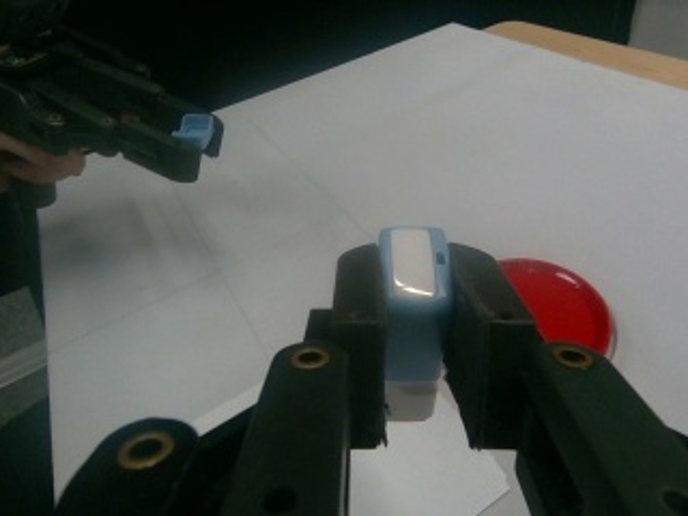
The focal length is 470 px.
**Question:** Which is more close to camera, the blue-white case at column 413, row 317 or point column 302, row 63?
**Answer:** the blue-white case at column 413, row 317

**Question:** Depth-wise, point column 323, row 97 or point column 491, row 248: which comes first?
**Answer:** point column 491, row 248

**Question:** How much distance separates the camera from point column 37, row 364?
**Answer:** roughly 1.195 m

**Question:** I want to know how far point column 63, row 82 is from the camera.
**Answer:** roughly 0.255 m

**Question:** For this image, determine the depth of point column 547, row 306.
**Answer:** roughly 0.220 m

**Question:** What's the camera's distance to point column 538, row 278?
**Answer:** roughly 0.233 m

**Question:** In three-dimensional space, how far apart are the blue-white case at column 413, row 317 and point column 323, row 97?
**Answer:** roughly 0.429 m

